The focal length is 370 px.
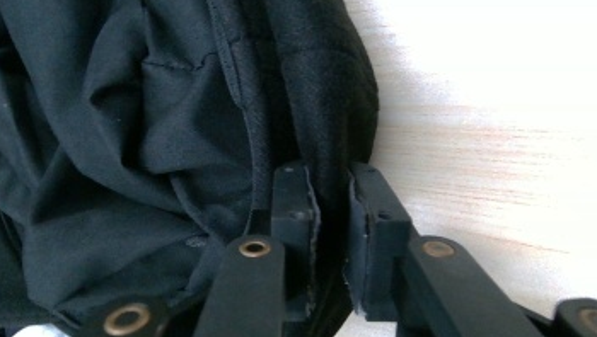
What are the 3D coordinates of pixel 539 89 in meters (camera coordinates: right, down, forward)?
(0.071, -0.023, 0.110)

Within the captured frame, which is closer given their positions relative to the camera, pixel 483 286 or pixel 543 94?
pixel 483 286

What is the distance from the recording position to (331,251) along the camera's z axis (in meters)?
0.091

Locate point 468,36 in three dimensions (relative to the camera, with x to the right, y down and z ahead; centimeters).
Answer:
(5.3, -4.2, 11.7)

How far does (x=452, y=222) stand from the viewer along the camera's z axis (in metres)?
0.126

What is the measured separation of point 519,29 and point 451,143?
3.9 centimetres

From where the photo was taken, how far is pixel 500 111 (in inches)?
4.54

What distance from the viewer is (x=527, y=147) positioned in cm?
11.3

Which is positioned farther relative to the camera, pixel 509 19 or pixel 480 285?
pixel 509 19

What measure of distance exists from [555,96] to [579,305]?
7.1cm

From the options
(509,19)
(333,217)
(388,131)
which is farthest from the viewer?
(388,131)

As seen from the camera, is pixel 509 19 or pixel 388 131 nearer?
pixel 509 19

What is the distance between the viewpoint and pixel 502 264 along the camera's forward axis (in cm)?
12.0

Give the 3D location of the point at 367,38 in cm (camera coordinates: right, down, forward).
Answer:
(2.5, -4.7, 13.2)

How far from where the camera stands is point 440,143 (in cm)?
12.5

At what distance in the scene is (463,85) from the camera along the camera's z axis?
0.119 metres

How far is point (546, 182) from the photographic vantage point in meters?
0.112

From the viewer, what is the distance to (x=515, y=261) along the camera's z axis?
118 millimetres

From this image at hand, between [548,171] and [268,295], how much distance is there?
3.81 inches

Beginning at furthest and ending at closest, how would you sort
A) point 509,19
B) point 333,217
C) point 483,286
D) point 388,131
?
1. point 388,131
2. point 509,19
3. point 333,217
4. point 483,286

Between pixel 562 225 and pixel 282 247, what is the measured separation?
91 mm

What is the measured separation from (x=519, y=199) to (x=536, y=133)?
0.068ft
